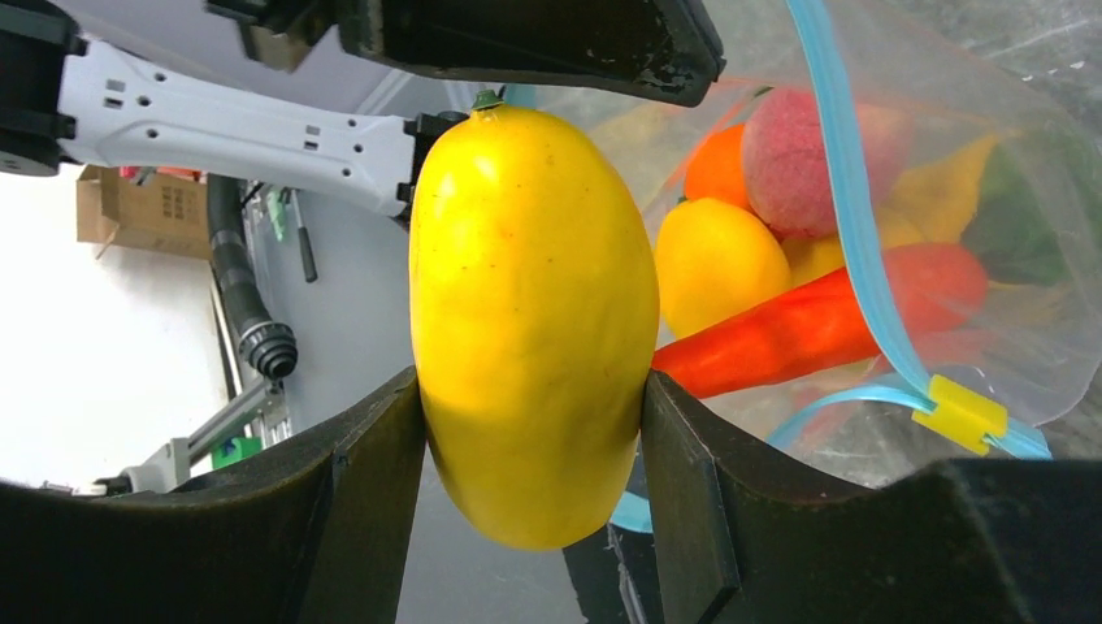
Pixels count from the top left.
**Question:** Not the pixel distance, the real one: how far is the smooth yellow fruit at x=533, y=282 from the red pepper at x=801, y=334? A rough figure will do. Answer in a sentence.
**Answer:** The estimated distance from the red pepper at x=801, y=334 to the smooth yellow fruit at x=533, y=282 is 16 cm.

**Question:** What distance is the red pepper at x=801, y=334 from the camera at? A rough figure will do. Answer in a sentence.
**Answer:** From the viewpoint of this photo, the red pepper at x=801, y=334 is 23 cm away.

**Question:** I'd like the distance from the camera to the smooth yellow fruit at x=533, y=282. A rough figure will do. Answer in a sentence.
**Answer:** Relative to the camera, the smooth yellow fruit at x=533, y=282 sits at a depth of 11 cm.

